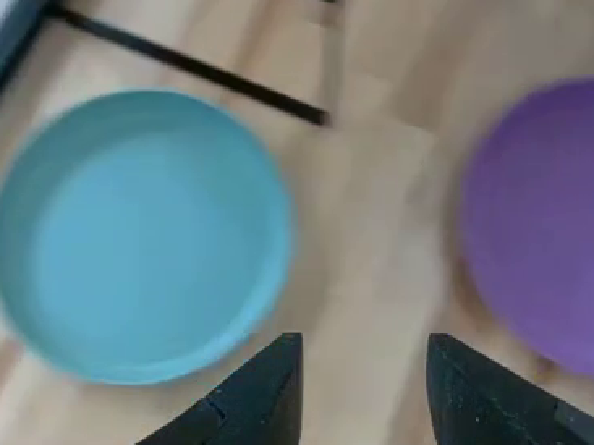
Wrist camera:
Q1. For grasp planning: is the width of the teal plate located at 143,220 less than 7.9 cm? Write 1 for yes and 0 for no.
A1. 0

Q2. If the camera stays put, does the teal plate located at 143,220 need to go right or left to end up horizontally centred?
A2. right

